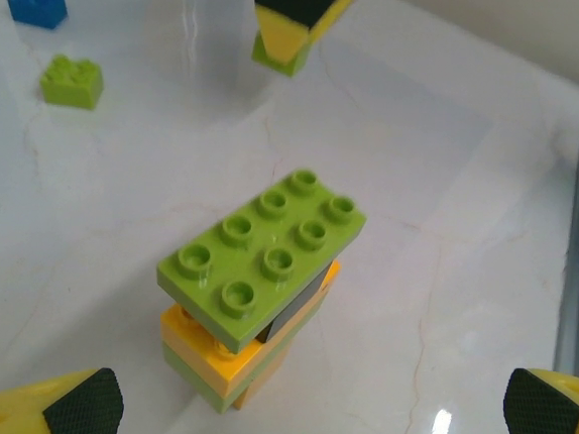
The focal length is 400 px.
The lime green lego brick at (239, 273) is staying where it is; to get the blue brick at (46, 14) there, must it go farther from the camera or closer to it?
closer
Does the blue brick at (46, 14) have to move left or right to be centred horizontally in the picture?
right
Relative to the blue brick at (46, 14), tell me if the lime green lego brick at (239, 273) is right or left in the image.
right
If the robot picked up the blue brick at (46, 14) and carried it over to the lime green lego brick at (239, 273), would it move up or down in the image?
down
